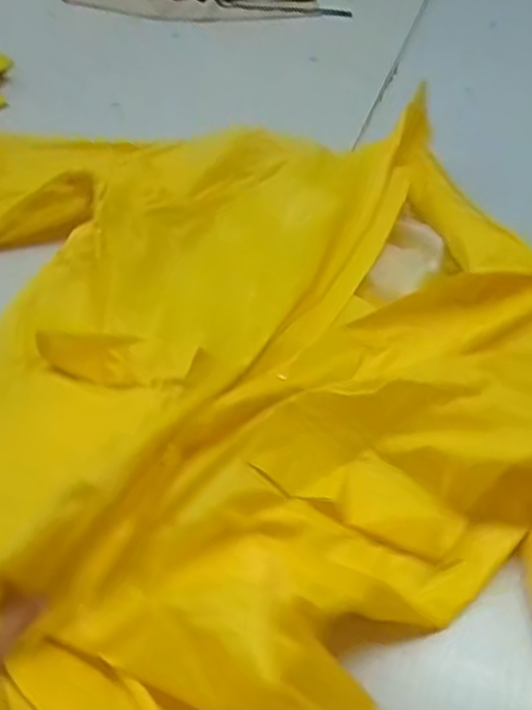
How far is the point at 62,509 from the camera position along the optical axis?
0.480 meters

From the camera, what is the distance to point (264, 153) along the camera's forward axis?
0.837 meters

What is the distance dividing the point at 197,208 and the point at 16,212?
0.208 metres

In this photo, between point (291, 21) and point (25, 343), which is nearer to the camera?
point (25, 343)

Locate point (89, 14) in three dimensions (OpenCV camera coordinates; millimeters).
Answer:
(-298, -567, 1188)

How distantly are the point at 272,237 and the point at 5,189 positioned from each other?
1.130ft

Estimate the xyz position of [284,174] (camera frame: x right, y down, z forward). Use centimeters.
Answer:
(2.4, -21.5, 82.0)

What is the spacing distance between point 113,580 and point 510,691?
0.312m

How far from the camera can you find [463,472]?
0.521m

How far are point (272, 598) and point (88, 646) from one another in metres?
0.154

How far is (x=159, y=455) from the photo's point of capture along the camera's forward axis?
52.2cm

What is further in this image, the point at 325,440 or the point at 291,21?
the point at 291,21

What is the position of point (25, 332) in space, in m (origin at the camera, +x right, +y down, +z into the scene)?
(-0.253, -0.021, 0.688)

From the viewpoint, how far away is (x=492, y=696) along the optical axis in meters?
0.445

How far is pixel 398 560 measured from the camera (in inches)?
20.06

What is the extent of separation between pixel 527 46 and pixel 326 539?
99.5 cm

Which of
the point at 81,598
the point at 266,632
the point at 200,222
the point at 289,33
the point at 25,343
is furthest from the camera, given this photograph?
the point at 289,33

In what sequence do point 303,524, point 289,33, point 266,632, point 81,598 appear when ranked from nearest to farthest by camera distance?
point 266,632 < point 81,598 < point 303,524 < point 289,33

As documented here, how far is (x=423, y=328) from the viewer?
599mm

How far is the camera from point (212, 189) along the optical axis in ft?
2.641

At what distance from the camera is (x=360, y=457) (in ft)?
1.795

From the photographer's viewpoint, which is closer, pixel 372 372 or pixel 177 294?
pixel 372 372

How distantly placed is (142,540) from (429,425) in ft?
0.842
